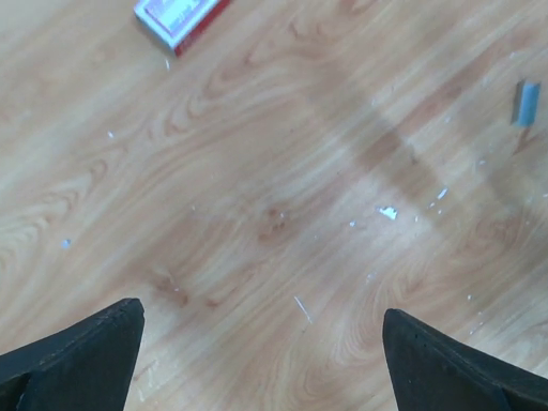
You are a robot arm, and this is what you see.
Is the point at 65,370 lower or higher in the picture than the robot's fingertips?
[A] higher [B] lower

[B]

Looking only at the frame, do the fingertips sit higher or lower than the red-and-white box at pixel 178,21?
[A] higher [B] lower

[B]

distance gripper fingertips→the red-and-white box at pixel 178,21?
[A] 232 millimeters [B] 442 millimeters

[A]

